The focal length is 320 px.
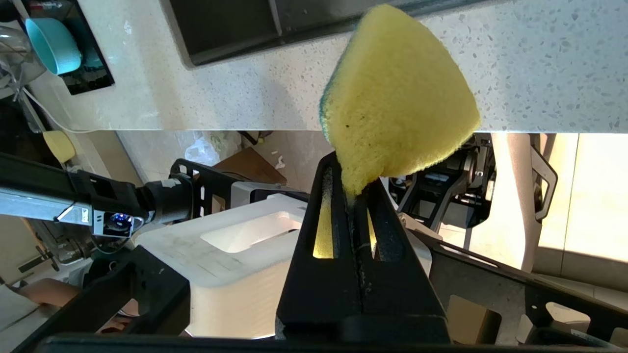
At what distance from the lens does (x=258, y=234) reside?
43.0cm

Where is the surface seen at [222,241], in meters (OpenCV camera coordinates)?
(-0.111, 0.079, 0.380)

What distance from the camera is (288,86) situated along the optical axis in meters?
0.376

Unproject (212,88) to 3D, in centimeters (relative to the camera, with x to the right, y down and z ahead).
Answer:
(-15.4, -13.3, 47.3)

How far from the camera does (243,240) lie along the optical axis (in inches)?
16.14

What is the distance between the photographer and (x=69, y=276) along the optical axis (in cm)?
131.0

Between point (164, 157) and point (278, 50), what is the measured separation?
106.67 inches

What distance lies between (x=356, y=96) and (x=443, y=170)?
3.286 ft

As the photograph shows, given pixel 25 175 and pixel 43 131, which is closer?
pixel 25 175

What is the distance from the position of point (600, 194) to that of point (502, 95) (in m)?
1.053

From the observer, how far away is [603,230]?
3.278 ft

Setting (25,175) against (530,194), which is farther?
(530,194)

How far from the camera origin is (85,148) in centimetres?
112.0

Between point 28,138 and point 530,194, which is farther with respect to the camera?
point 28,138

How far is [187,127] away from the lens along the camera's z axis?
22.40 inches

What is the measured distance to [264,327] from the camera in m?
0.305

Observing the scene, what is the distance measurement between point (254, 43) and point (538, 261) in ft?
4.177
